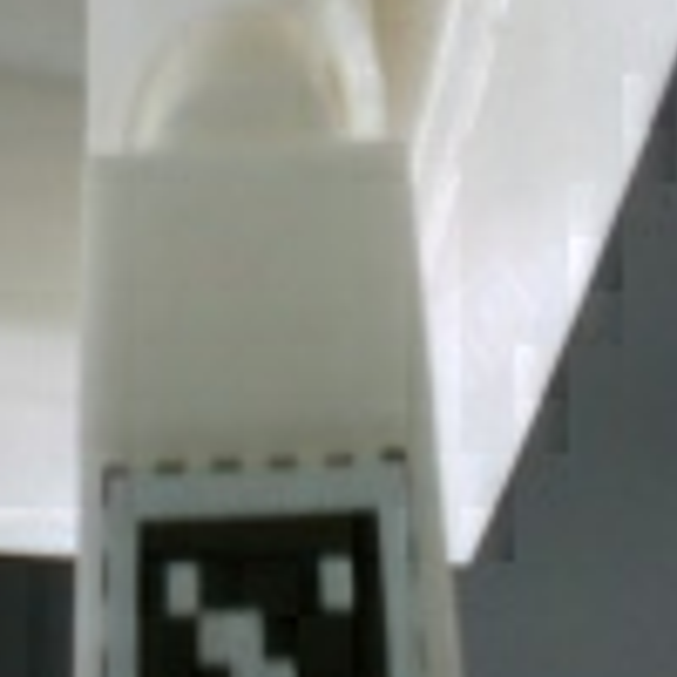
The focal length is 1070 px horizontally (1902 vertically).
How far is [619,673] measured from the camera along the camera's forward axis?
246 mm

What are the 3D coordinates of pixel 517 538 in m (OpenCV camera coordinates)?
(0.035, 0.022, 0.217)

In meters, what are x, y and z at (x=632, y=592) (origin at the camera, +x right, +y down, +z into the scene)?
(0.061, 0.030, 0.231)

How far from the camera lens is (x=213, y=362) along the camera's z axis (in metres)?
0.082

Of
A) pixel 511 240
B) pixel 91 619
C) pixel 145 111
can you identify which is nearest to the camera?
pixel 91 619

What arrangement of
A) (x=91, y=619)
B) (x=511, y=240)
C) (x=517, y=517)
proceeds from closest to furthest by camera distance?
(x=91, y=619)
(x=511, y=240)
(x=517, y=517)

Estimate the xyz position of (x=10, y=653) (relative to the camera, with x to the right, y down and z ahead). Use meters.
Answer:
(-0.067, 0.036, 0.212)

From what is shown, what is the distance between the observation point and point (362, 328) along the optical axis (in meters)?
0.085

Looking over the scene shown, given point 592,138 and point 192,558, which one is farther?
point 592,138

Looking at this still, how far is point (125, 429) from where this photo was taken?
8.0 cm

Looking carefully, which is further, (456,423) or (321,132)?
(456,423)

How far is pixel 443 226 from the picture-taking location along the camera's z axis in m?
0.131

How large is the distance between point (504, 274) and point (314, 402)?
0.193ft

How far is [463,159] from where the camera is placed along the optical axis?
0.126 meters

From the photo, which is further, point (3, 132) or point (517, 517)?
point (517, 517)

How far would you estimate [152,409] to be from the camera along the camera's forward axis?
8.1 cm

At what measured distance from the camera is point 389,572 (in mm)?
79

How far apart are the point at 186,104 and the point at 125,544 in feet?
0.127

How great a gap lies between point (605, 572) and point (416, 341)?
0.152m

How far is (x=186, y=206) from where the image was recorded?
0.281ft

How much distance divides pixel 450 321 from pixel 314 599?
6.4 centimetres
